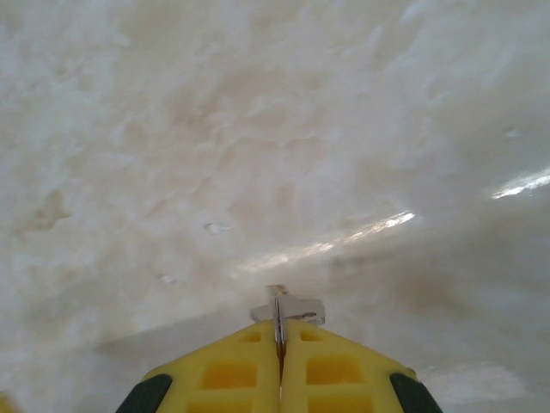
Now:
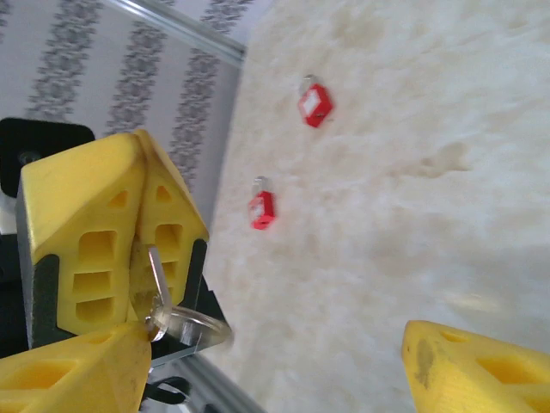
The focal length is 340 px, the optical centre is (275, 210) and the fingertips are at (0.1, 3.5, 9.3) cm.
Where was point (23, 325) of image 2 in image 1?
out of view
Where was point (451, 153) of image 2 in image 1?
[54, 201]
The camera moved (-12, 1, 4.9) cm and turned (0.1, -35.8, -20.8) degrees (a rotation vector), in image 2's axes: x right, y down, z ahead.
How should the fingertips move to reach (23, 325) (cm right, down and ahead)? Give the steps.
In image 1: out of view, so can't triangulate
Depth: about 12.1 cm
Right of the camera: about -9.1 cm
Down from the camera: about 4.2 cm
Offset = (right, down, depth) - fingertips = (-9.1, 4.2, 12.1) - (0.1, 3.5, 9.3) = (-9.2, 0.7, 2.8) cm
Between the fingers? no
